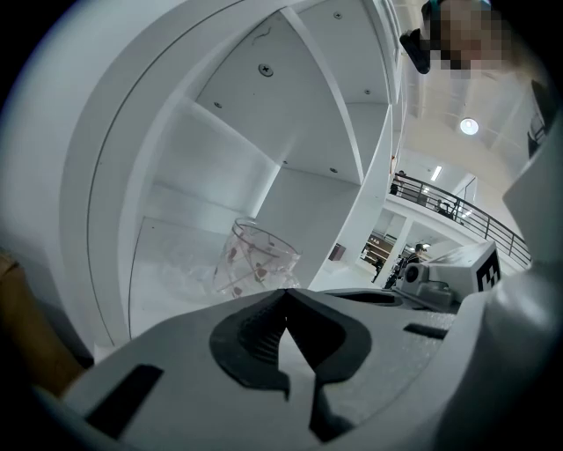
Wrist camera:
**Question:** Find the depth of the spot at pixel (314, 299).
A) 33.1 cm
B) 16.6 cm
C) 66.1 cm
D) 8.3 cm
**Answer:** D

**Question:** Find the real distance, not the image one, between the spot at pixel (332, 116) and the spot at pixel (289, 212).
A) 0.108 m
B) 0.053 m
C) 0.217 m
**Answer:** C

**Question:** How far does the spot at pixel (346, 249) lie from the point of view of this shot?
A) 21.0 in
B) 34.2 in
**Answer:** B

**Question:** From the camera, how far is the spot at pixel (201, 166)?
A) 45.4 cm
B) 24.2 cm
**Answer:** B

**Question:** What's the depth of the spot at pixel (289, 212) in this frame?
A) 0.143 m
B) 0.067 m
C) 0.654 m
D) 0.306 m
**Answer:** D

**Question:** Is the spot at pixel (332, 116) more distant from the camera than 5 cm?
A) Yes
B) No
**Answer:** A

